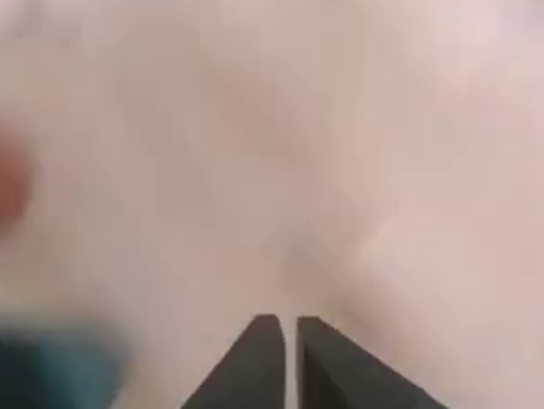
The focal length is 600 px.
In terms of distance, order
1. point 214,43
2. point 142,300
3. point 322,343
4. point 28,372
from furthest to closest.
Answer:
point 214,43, point 142,300, point 28,372, point 322,343

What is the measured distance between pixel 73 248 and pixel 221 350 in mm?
110

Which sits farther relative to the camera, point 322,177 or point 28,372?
point 322,177

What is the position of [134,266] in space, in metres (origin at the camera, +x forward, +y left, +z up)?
(0.354, 0.082, -0.037)

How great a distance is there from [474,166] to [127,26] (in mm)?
241

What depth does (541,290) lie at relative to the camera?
1.225 feet

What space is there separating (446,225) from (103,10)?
0.866 ft

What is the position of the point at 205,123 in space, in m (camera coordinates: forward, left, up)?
(0.395, 0.044, 0.052)

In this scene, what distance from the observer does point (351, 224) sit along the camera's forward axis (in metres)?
0.38

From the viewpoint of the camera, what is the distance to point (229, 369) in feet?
0.26

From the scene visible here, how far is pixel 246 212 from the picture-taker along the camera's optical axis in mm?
384

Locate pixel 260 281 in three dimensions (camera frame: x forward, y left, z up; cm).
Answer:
(35.2, 0.7, -4.5)

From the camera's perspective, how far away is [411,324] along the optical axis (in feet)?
1.24

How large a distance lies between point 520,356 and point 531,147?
127 mm

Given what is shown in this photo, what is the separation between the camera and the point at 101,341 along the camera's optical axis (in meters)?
0.35

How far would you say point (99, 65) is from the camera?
402 mm

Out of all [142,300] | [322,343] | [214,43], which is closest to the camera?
[322,343]

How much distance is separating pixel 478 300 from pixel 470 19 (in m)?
0.17

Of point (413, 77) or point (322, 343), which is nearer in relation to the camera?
point (322, 343)

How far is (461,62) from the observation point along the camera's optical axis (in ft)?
1.27

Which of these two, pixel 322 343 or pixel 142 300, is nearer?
pixel 322 343

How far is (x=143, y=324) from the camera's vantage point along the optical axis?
1.134 ft

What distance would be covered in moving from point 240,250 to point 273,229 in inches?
1.45
